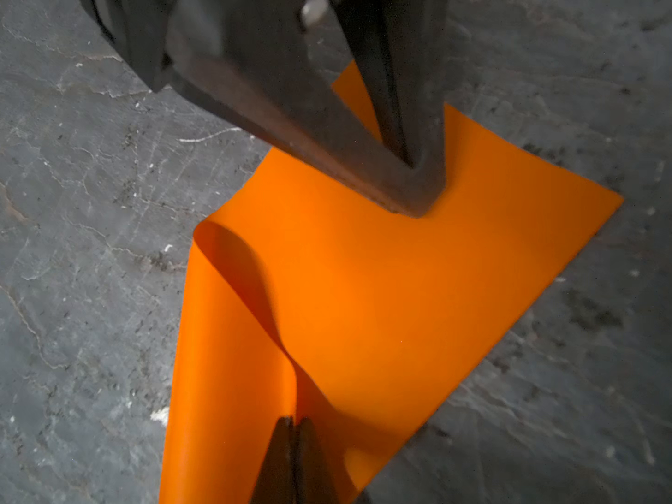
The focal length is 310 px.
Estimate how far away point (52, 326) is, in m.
0.139
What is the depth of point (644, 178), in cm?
8.9
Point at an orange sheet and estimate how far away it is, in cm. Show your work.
Location: (347, 306)
Opposite edges: (220, 209), (437, 407)
Span in pixels = sqrt((437 - 220)^2 + (407 - 209)^2) = 294 px
Real span ≈ 9.8 cm
Distance = focal length * real span / span in pixels = 310 * 9.8 / 294 = 10.3 cm
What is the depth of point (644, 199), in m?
0.087
